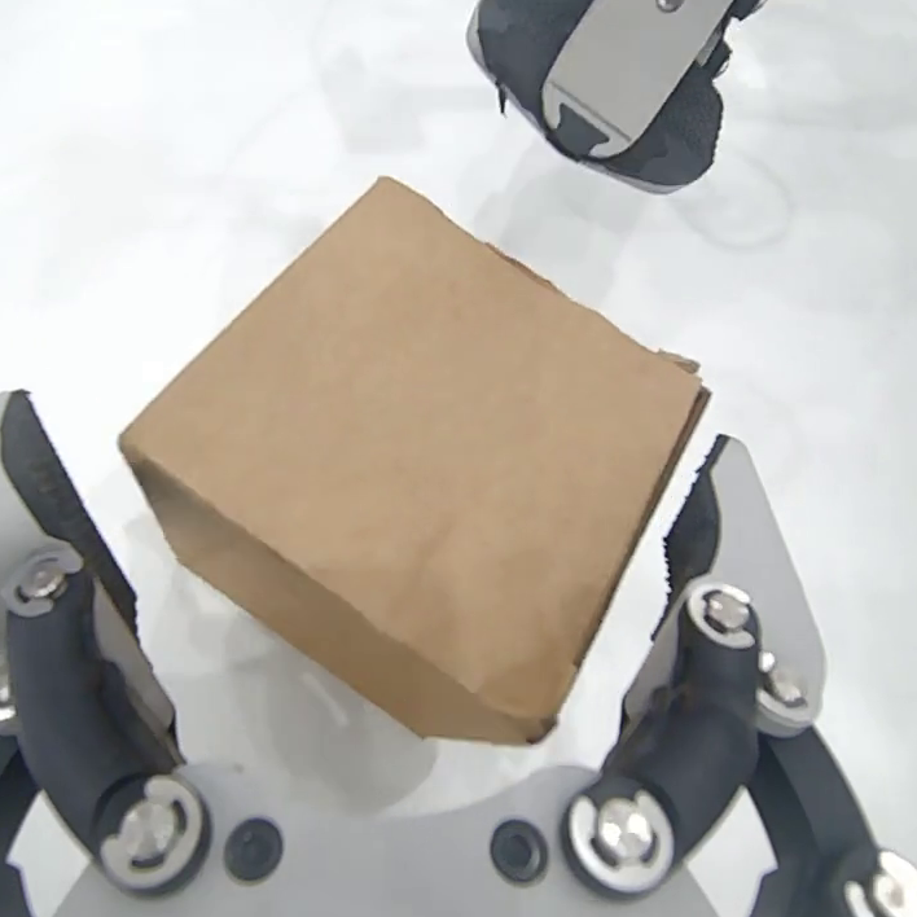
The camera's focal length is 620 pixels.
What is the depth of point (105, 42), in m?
0.252
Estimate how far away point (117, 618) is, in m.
0.083
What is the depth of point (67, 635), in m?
0.073
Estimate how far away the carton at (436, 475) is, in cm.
10.4
